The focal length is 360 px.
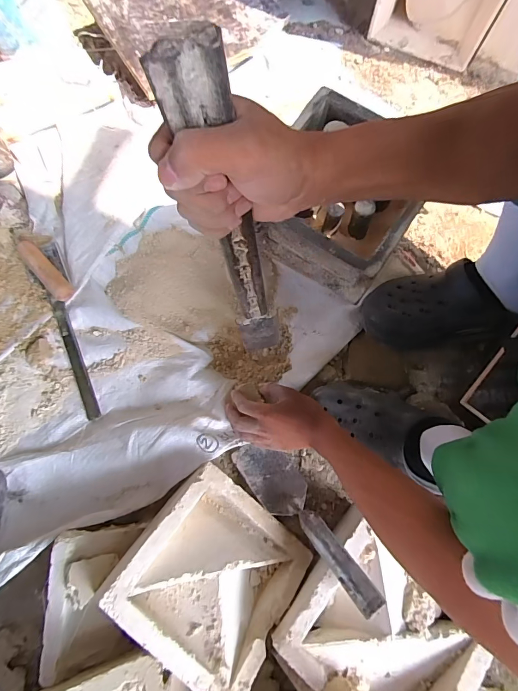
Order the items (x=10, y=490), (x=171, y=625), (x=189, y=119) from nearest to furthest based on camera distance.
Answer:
(x=189, y=119)
(x=171, y=625)
(x=10, y=490)

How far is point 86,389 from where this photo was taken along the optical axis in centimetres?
59.3

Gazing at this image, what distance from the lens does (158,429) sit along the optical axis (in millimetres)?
542

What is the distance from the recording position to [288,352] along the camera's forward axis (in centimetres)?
60.9

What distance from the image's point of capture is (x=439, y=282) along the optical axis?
54.8 cm

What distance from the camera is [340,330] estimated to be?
0.597m

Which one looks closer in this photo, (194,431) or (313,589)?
(313,589)

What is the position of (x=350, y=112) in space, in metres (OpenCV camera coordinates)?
(0.144, -0.366, 0.563)

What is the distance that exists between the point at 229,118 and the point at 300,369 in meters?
0.424

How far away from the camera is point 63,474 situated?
1.814 feet

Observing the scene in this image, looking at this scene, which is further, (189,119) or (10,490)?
(10,490)

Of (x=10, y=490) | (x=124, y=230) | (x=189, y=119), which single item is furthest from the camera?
(x=124, y=230)

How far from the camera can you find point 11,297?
61.3 cm

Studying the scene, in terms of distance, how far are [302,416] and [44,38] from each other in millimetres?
817

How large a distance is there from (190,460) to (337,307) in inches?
13.47

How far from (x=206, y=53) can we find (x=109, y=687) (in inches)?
22.66

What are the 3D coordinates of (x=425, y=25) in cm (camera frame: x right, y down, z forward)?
(30.9, -59.5, 66.6)

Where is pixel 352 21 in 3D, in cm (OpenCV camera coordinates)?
(18.9, -65.4, 72.3)

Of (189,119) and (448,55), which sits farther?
(448,55)

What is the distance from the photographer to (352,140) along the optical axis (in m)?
0.231

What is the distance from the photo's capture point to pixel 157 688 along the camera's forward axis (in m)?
0.411

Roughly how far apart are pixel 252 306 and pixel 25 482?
1.513ft

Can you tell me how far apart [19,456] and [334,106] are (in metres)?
0.734
